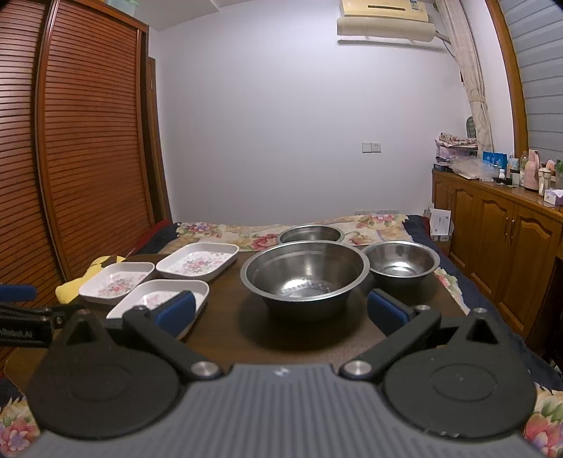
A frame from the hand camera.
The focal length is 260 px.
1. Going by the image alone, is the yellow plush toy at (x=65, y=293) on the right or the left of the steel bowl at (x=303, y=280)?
Left
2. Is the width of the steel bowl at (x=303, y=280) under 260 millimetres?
Yes
